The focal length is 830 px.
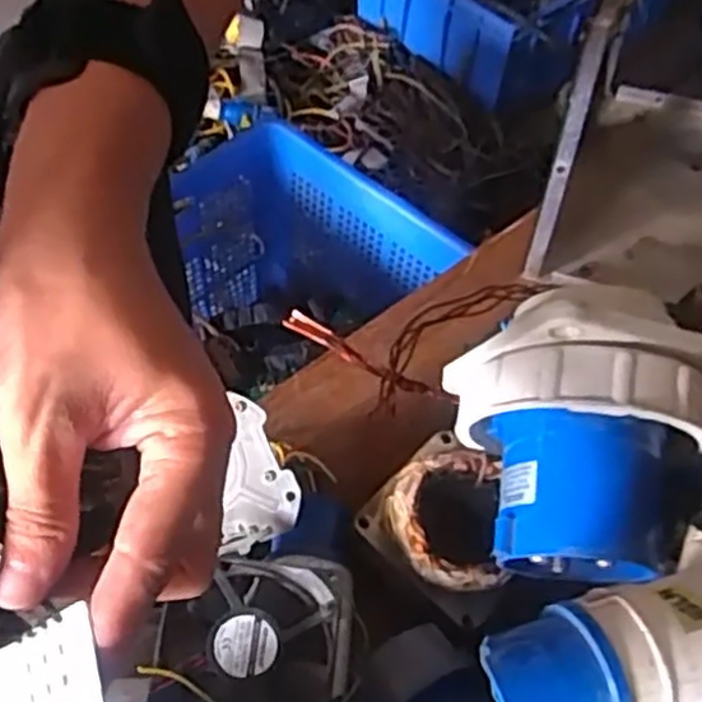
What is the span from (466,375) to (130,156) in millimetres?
205

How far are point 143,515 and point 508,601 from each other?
23.4 cm

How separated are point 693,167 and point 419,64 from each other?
1211 millimetres

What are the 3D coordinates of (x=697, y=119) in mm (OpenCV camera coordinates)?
(255, -167, 696)

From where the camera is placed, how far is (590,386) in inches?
13.70

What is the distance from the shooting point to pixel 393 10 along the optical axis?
1814mm

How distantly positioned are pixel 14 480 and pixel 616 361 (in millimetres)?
241

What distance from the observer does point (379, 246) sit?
1196mm

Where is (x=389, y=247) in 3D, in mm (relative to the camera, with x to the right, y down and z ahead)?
(46, -134, 1185)

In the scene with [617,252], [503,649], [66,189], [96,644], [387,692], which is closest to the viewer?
[96,644]

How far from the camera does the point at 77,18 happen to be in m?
0.26

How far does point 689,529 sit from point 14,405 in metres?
0.27

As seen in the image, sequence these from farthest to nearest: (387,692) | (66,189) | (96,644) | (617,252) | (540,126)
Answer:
(540,126) > (617,252) > (387,692) > (66,189) > (96,644)

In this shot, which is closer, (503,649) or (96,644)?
(96,644)

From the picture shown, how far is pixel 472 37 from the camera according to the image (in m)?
1.69

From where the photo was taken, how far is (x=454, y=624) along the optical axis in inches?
15.55

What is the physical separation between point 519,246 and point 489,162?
1153mm

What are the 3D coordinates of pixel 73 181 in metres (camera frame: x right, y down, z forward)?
(-0.079, -0.047, 0.236)

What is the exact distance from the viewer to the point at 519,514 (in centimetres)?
36.1

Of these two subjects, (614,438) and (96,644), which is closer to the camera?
(96,644)

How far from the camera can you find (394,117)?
1740 mm

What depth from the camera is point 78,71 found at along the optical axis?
0.25 metres
